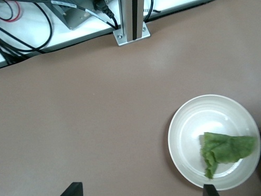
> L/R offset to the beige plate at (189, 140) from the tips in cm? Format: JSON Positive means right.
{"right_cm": 8.1}
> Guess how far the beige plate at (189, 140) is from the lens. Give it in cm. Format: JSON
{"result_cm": 43.6}
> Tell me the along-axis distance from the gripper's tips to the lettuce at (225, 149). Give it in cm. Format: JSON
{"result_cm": 25.3}
